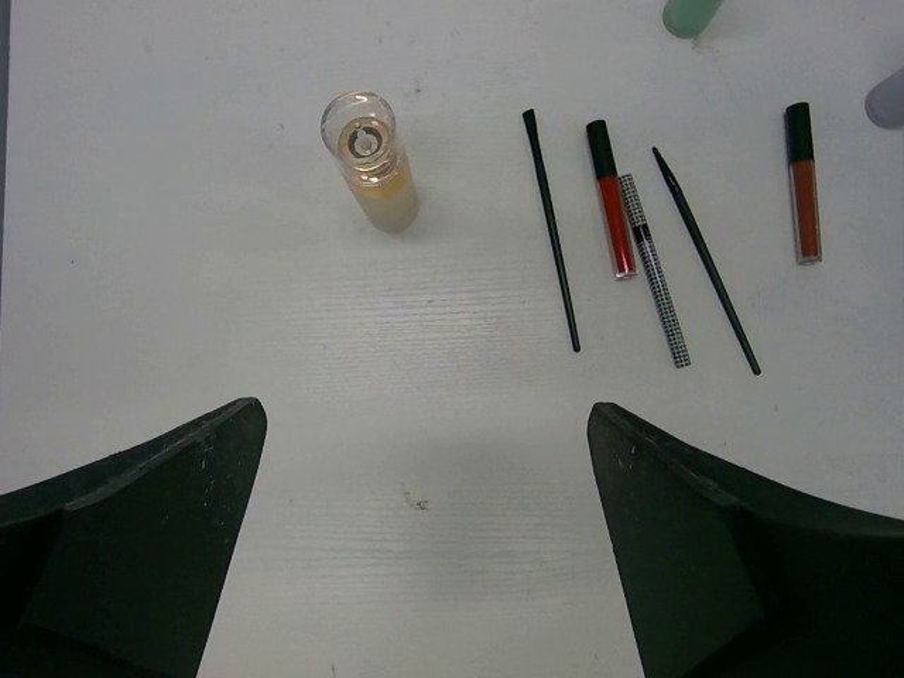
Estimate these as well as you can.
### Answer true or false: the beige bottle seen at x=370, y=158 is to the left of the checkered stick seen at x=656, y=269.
true

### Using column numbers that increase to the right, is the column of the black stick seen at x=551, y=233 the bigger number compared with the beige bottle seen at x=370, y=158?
yes

